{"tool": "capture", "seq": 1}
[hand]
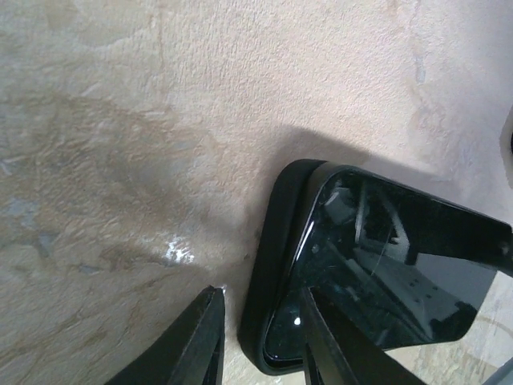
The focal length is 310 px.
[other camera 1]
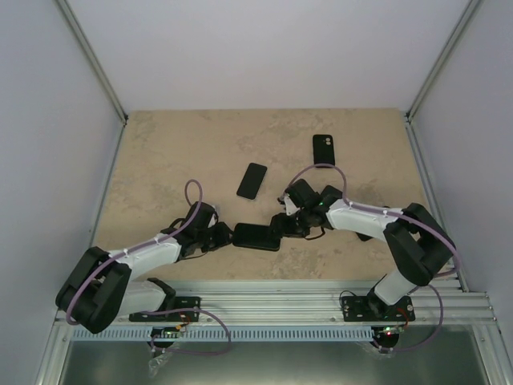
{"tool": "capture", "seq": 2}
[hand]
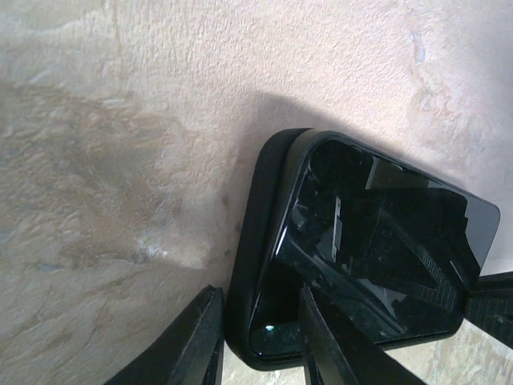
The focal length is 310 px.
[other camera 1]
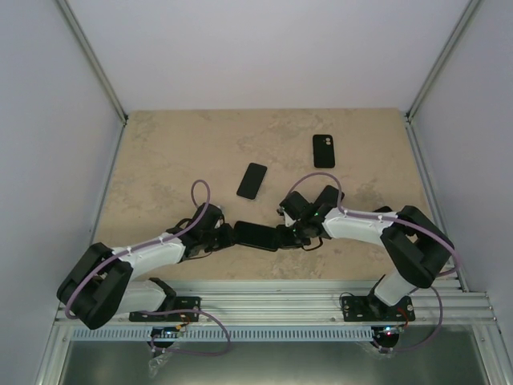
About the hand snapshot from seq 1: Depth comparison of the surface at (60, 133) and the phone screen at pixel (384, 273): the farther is the phone screen at pixel (384, 273).
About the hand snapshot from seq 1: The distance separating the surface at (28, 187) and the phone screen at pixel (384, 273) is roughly twelve centimetres.
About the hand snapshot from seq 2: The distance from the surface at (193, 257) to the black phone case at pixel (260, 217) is two centimetres.
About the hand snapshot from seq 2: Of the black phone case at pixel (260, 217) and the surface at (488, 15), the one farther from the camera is the surface at (488, 15).
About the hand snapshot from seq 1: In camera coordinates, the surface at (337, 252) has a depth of ten centimetres.
